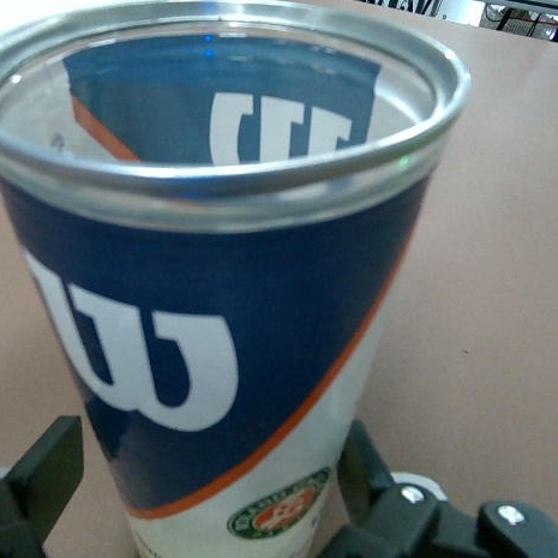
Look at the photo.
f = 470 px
Question: For this image, determine the depth of the can located at (168, 125). Answer in cm.
Answer: 14 cm.

Question: Could you work out how far sideways the hand must move to line up with the can located at (168, 125) in cm?
Answer: Roughly 1 cm left for the can located at (168, 125).

Question: on the wrist cam picture how far up or down is the can located at (168, 125) from where the fingers aim
Answer in cm.
Answer: It's 11 cm up.

